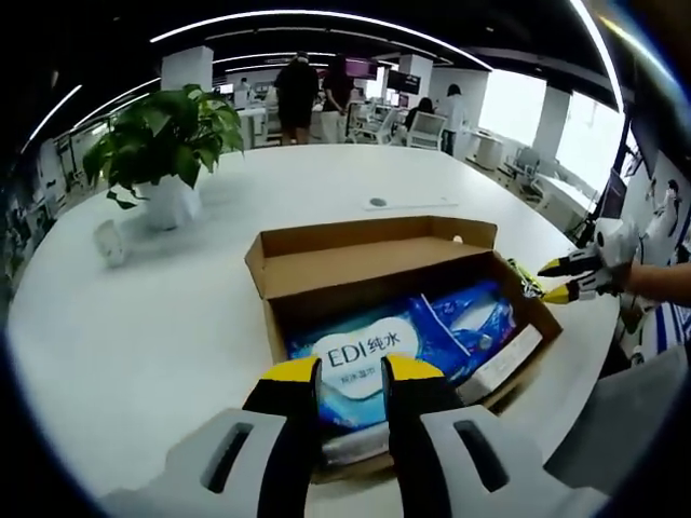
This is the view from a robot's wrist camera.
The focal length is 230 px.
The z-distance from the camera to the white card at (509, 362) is 17.7 cm.
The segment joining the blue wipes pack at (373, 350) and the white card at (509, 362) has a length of 14.6 cm.
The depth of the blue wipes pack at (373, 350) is 21.5 cm.
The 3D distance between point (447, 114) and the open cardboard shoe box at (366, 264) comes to 367.5 cm.
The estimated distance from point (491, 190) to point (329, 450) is 93.9 cm.
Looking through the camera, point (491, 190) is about 75.7 cm away.
